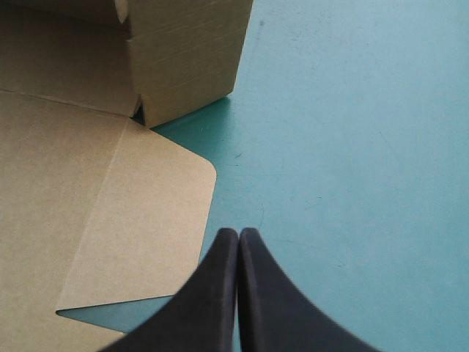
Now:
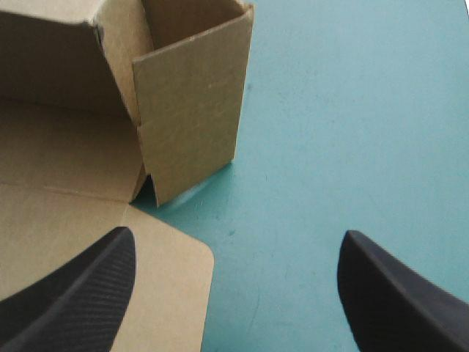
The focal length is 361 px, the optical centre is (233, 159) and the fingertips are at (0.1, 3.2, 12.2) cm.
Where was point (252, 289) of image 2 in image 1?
[256, 207]
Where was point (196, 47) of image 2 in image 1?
out of view
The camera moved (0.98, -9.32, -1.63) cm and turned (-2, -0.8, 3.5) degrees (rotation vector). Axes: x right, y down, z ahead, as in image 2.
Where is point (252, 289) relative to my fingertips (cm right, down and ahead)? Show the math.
In image 1: (256, 207)
Lens distortion: small
With the camera's turn undone = (256, 207) rotated by (2, 0.8, -3.5) degrees = (263, 193)
Disparity in y = 193 - 289 = -96 px
Pixels from centre = 193 - 159 = 34 px
Depth = (focal length * move down - pixels from centre * move ahead) / disparity = (361 * (-9.32) - 34 * (-1.63)) / (-96) = (-3364.52 - (-55.42)) / (-96) = -3309.1 / (-96) = 34.5 cm
Right of the camera = (x - centre x) * depth / focal length = (252 - 233) * 34.5 / 361 = 1.8 cm
Down from the camera = (y - centre y) * depth / focal length = (289 - 159) * 34.5 / 361 = 12.4 cm
From the fingertips = (right, down, depth) - fingertips = (1.8, 12.4, 34.5) - (0.1, 3.2, 12.2) = (1.7, 9.2, 22.3) cm
Between the fingers? no
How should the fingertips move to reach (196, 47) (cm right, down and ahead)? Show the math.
In image 1: out of view, so can't triangulate
Depth ≈ 23.5 cm
Right of the camera = (x - centre x) * depth / focal length = (196 - 233) * 23.5 / 361 = -2.4 cm
Down from the camera = (y - centre y) * depth / focal length = (47 - 159) * 23.5 / 361 = -7.3 cm
From the fingertips = (right, down, depth) - fingertips = (-2.4, -7.3, 23.5) - (0.1, 3.2, 12.2) = (-2.5, -10.5, 11.3) cm
Between the fingers? no
